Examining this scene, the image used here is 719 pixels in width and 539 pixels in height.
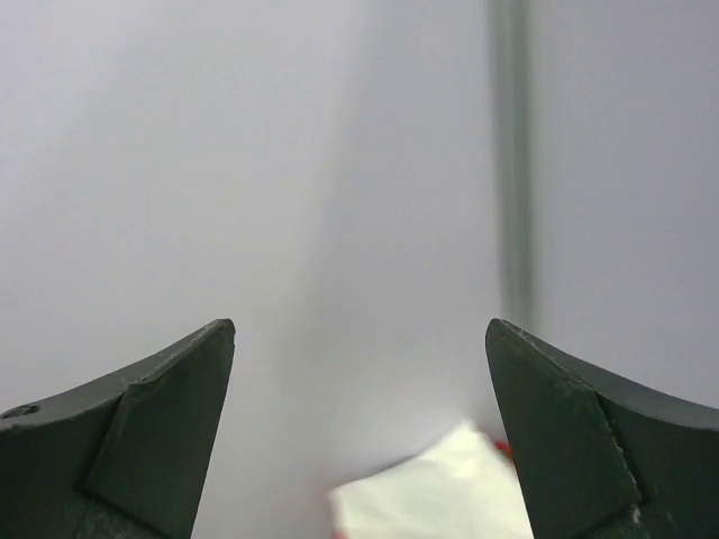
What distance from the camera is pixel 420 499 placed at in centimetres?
56.3

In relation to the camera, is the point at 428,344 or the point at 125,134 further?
the point at 428,344

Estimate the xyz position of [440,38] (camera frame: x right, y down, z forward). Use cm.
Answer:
(7.3, -22.4, 41.5)

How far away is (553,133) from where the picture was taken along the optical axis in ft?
1.553

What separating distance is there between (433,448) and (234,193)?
0.443 meters

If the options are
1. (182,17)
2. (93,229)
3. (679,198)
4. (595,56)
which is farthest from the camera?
(679,198)

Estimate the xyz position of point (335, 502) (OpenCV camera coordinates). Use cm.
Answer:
(-4.1, 32.6, 62.5)

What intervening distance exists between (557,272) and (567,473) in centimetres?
48.9

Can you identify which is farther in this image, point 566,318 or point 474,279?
point 566,318

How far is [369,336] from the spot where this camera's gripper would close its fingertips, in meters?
0.372

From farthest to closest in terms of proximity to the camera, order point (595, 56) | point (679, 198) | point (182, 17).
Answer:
point (679, 198) → point (595, 56) → point (182, 17)

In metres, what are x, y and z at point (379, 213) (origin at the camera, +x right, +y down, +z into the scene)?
(0.016, -0.064, 0.467)

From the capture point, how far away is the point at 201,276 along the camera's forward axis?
0.443m

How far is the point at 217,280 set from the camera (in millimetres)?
449

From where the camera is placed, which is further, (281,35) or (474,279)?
(474,279)

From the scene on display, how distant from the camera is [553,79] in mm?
452

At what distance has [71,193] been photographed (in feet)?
1.282

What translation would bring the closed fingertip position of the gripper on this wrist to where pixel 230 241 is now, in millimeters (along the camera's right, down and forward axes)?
(-131, -52, 289)

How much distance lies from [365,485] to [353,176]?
41.8 cm

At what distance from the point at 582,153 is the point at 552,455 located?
47.2 centimetres

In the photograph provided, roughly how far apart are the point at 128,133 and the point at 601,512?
0.429m

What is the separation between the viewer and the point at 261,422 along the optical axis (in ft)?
1.761

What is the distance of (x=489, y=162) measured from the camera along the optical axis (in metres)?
0.475

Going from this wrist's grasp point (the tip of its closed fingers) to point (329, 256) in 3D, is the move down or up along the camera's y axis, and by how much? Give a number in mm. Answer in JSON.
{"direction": "up", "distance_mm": 38}

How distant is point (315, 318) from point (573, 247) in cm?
32.2

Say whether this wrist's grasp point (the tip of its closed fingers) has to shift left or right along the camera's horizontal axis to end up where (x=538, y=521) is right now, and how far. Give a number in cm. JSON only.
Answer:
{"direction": "right", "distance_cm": 4.5}

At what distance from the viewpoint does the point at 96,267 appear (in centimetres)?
41.6
